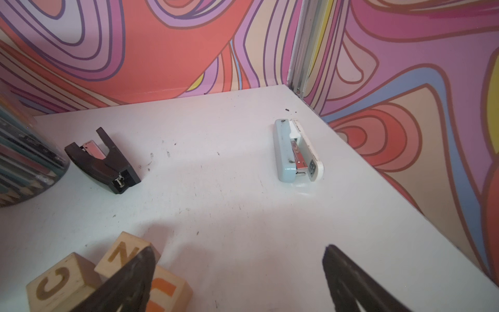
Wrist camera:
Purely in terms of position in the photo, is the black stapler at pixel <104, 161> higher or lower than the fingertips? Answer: Higher.
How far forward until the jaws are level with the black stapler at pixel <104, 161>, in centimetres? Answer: 12 cm.
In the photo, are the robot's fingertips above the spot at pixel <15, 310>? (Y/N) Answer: Y.
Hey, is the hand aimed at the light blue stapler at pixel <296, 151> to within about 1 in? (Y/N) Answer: N.
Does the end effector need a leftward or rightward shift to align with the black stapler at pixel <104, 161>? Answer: Left.
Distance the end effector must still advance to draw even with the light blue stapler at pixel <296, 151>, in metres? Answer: 0.15 m.
